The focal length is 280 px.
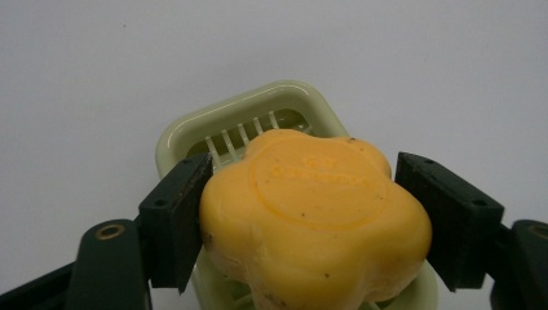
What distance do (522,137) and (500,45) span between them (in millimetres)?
71

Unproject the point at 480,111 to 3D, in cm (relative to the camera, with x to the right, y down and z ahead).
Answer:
(12.6, -2.7, 17.0)

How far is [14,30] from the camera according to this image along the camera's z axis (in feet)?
0.65

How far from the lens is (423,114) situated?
16.9 centimetres

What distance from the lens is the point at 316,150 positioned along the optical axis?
7.9 cm

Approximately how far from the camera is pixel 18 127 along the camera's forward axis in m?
0.17

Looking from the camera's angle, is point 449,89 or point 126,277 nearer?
point 126,277

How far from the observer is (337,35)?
0.20m

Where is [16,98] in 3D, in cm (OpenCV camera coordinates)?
(-16.2, -3.6, 17.5)

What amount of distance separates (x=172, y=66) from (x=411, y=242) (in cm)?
17.4

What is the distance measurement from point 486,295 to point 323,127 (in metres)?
0.10

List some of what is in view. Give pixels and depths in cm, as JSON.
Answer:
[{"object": "pale green slotted soap dish", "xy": [194, 129], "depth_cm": 13.3}]

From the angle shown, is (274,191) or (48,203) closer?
(274,191)

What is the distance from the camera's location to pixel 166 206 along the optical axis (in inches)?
2.58

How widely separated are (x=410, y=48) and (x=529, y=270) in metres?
0.17

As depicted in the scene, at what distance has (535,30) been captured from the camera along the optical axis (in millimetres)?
196

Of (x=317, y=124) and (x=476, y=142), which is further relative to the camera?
(x=476, y=142)

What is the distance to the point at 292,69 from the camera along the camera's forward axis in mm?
184
